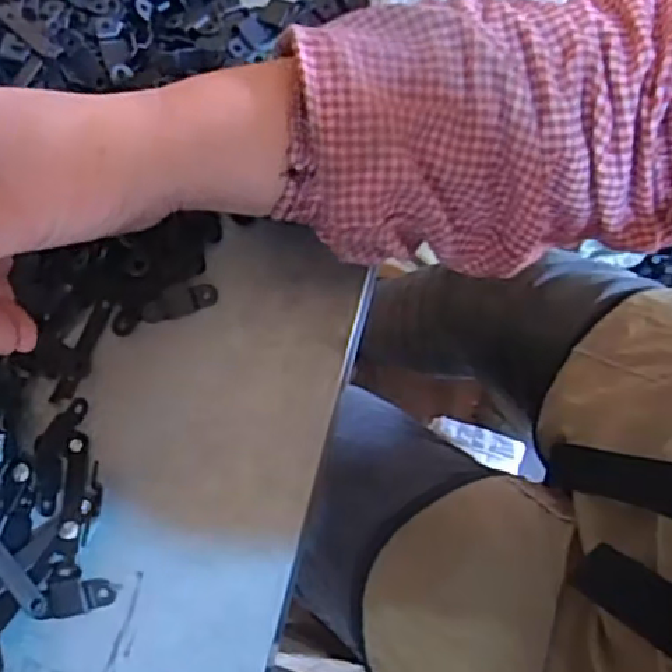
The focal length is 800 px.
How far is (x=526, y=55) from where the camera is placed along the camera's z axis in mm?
329

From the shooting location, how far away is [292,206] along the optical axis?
1.084 feet

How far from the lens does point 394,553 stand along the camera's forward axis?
1.607 ft

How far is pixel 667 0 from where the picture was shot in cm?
34.2

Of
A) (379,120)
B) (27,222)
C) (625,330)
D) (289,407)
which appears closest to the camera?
(27,222)

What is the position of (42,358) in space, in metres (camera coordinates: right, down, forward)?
(-0.131, 0.010, 0.352)

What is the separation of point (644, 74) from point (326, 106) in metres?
0.14

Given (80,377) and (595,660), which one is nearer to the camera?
(80,377)

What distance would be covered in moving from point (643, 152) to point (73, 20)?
0.924ft

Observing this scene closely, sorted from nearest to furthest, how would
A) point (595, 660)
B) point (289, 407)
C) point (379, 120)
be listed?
point (379, 120) < point (289, 407) < point (595, 660)

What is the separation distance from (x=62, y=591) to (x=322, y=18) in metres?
0.30

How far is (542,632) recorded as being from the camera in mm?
472

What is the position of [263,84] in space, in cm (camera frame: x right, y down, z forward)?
(-2.8, -9.8, 31.0)

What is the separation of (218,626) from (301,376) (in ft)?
0.36

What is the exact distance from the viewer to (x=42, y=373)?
350 millimetres

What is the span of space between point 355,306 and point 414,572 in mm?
205

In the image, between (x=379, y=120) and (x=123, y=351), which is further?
(x=123, y=351)

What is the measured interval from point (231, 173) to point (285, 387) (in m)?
0.10

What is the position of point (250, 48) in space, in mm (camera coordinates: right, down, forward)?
(-43, -145, 401)

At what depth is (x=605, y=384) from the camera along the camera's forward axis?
2.034 ft

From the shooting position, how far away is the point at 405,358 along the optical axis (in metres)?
0.95

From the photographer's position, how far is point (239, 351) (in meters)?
0.36

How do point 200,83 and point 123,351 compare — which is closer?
point 200,83
